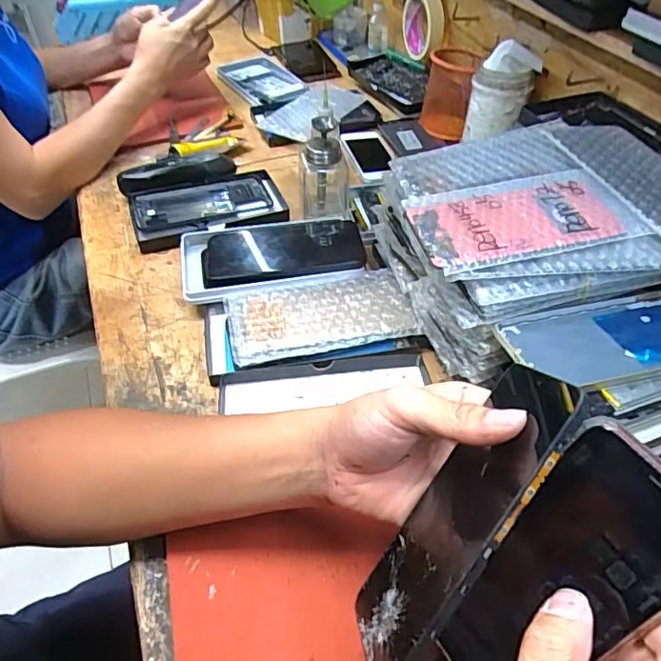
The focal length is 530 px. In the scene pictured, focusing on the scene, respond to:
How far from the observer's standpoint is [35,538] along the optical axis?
35.9 centimetres

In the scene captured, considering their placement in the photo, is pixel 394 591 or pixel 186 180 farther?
pixel 186 180

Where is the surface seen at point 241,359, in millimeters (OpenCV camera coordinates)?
(-77, 25, 463)

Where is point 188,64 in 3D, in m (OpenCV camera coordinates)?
(-0.193, -0.361, 0.726)

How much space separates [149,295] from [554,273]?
383 mm

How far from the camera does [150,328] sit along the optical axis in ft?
1.697

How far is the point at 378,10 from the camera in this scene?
2.964 feet

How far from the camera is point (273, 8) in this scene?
0.980 m

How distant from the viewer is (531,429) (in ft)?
0.842

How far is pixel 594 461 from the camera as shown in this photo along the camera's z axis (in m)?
0.255

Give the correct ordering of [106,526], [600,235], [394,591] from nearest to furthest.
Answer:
[394,591] < [106,526] < [600,235]

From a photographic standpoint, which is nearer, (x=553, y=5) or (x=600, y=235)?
(x=600, y=235)

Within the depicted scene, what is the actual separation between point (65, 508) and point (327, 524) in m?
0.175

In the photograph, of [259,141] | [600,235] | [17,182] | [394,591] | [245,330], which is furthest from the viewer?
[259,141]

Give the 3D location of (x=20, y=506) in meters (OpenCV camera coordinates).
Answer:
(-0.199, 0.113, 0.343)

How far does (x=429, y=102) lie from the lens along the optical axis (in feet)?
2.618

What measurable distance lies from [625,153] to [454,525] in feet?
1.131

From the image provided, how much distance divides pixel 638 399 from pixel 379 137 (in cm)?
53.9

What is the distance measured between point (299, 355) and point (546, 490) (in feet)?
0.828

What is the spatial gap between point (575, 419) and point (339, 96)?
741 mm

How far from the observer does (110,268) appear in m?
0.572

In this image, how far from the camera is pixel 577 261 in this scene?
0.387 meters
